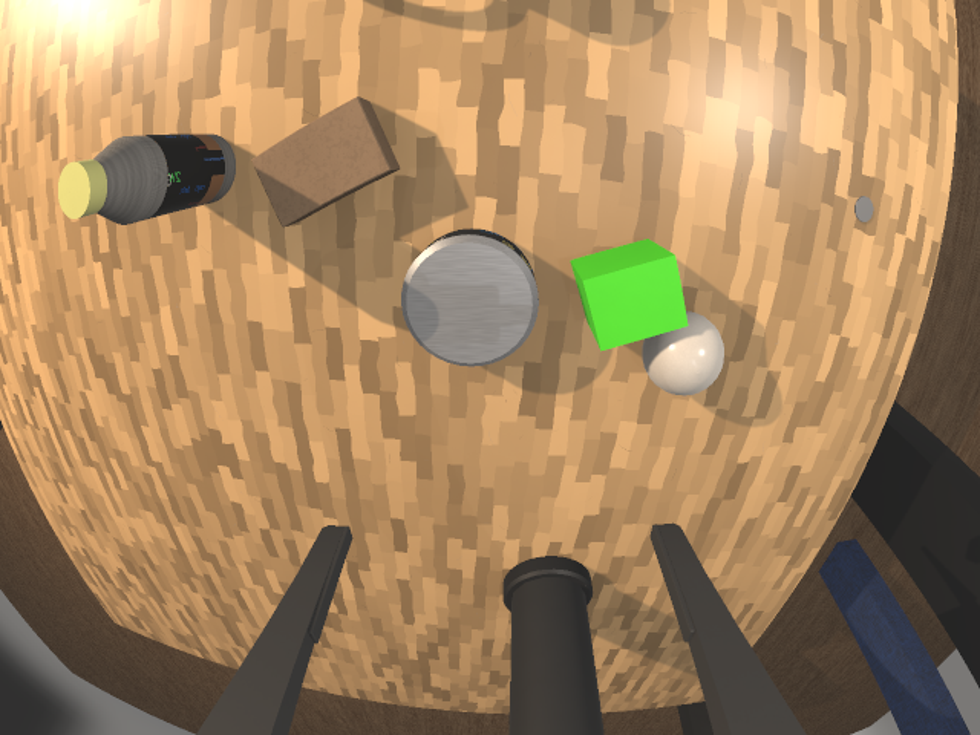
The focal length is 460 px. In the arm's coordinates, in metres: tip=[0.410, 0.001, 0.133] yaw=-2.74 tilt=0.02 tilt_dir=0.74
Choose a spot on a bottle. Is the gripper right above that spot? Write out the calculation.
Bottle: pixel (147, 176)
Where the gripper would land: (505, 312)
Offset right in the picture ≈ -0.190 m
Offset up in the picture ≈ 0.105 m
Picture right, in the arm's axes = (cos(yaw), sin(yaw)) = (cos(-2.74), sin(-2.74)) = (-0.920, -0.391)
Picture up, in the arm's axes = (-sin(yaw), cos(yaw)) = (0.391, -0.920)
Move = offset right × picture right + offset up × picture up = -0.190 × (-0.920, -0.391) + 0.105 × (0.391, -0.920) = (0.216, -0.022) m
Goal = tip + move = (0.410, 0.001) + (0.216, -0.022) = (0.626, -0.021) m
Length of the move = √(0.216² + (-0.022)²) = 0.217 m
Lined up (within 0.02 m)? 0.217 ≥ 0.02, so no
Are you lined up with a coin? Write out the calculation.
Coin: pixel (864, 209)
Where the gripper would land: (505, 312)
Offset right in the picture ≈ 0.282 m
Offset up in the picture ≈ 0.085 m
Picture right, in the arm's axes = (cos(yaw), sin(yaw)) = (cos(-2.74), sin(-2.74)) = (-0.920, -0.391)
Picture up, in the arm's axes = (-sin(yaw), cos(yaw)) = (0.391, -0.920)
Move = offset right × picture right + offset up × picture up = 0.282 × (-0.920, -0.391) + 0.085 × (0.391, -0.920) = (-0.226, -0.188) m
Goal = tip + move = (0.410, 0.001) + (-0.226, -0.188) = (0.184, -0.187) m
Length of the move = √((-0.226)² + (-0.188)²) = 0.294 m
Lined up (within 0.02 m)? 0.294 ≥ 0.02, so no
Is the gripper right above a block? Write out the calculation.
Block: pixel (630, 293)
Where the gripper would land: (505, 312)
Offset right in the picture ≈ 0.071 m
Offset up in the picture ≈ 0.019 m
Picture right, in the arm's axes = (cos(yaw), sin(yaw)) = (cos(-2.74), sin(-2.74)) = (-0.920, -0.391)
Picture up, in the arm's axes = (-sin(yaw), cos(yaw)) = (0.391, -0.920)
Move = offset right × picture right + offset up × picture up = 0.071 × (-0.920, -0.391) + 0.019 × (0.391, -0.920) = (-0.058, -0.045) m
Goal = tip + move = (0.410, 0.001) + (-0.058, -0.045) = (0.352, -0.044) m
Length of the move = √((-0.058)² + (-0.045)²) = 0.073 m
Lined up (within 0.02 m)? 0.073 ≥ 0.02, so no
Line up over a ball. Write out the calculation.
Ball: pixel (685, 357)
Where the gripper would land: (505, 312)
Offset right in the picture ≈ 0.111 m
Offset up in the picture ≈ -0.020 m
Picture right, in the arm's axes = (cos(yaw), sin(yaw)) = (cos(-2.74), sin(-2.74)) = (-0.920, -0.391)
Picture up, in the arm's axes = (-sin(yaw), cos(yaw)) = (0.391, -0.920)
Move = offset right × picture right + offset up × picture up = 0.111 × (-0.920, -0.391) + (-0.020) × (0.391, -0.920) = (-0.110, -0.025) m
Goal = tip + move = (0.410, 0.001) + (-0.110, -0.025) = (0.300, -0.024) m
Length of the move = √((-0.110)² + (-0.025)²) = 0.113 m
Lined up already (within 0.02 m)? 0.113 ≥ 0.02, so no
